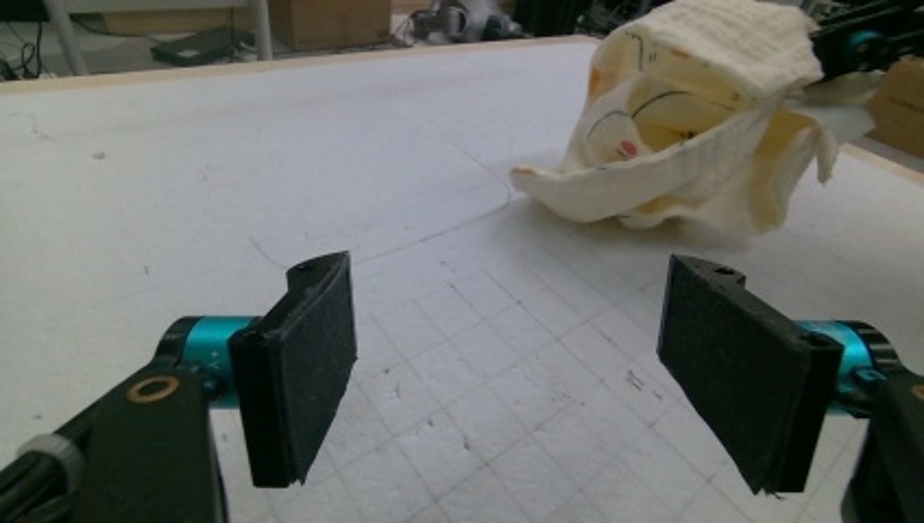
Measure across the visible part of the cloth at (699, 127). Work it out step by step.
Real size ≈ 12.2 cm
Endpoints: (595, 54), (791, 193)
Size in pixels = √((791 - 595)² + (193 - 54)²) = 240 px
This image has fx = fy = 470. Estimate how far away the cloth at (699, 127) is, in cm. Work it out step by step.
Depth = focal length × real size / size in pixels = 470 × 12.2 / 240 = 23.9 cm
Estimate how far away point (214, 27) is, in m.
2.098
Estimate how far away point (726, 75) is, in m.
0.205
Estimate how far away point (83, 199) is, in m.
0.219
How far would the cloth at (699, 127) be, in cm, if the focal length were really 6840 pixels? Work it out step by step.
Depth = focal length × real size / size in pixels = 6840 × 12.2 / 240 = 347.7 cm
